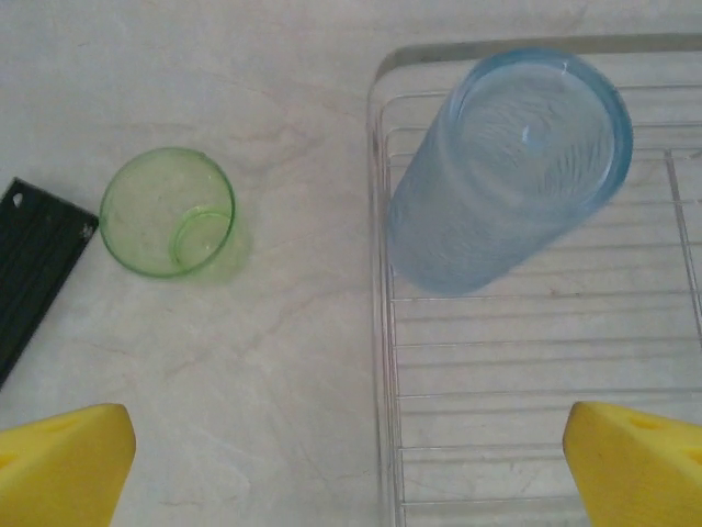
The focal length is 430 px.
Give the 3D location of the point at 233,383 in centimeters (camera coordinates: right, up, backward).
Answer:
(-7.4, -7.9, -28.6)

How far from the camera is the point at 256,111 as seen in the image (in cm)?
32.8

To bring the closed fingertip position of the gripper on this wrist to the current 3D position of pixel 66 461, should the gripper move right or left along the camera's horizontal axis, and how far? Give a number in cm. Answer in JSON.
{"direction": "left", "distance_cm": 4.8}

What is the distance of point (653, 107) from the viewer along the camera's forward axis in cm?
32.9

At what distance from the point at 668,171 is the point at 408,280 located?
0.703ft

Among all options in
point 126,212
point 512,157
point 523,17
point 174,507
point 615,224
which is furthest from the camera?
point 523,17

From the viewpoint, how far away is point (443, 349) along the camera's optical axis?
29.1cm

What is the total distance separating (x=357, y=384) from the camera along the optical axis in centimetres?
28.6

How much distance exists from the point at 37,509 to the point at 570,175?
16.2 centimetres

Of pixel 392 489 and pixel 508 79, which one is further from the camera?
pixel 392 489

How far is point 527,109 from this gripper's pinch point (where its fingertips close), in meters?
0.123

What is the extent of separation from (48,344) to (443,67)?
1.154ft

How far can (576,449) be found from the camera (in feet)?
0.296

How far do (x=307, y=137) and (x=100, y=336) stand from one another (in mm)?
203

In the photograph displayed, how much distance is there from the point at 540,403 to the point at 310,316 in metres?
0.163

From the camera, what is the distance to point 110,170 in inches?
12.50

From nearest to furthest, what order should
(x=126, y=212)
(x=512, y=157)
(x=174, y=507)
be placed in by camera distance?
(x=512, y=157) < (x=126, y=212) < (x=174, y=507)

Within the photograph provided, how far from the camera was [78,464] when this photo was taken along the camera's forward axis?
0.246 ft

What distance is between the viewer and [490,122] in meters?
0.148

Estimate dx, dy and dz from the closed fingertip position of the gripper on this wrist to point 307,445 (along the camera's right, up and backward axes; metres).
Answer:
(-0.025, -0.081, -0.185)

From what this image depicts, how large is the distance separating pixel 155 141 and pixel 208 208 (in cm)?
7.0

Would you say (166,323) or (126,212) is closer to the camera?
(126,212)

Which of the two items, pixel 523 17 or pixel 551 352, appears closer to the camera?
pixel 551 352

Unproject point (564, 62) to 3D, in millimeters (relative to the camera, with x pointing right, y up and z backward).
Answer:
(78, 72, -151)

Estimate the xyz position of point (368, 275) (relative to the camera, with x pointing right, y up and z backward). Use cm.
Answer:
(1.6, -0.7, -30.2)

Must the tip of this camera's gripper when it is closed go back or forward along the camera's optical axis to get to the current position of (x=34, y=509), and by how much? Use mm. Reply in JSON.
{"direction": "back", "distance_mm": 28}

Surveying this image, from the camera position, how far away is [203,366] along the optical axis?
0.288 metres
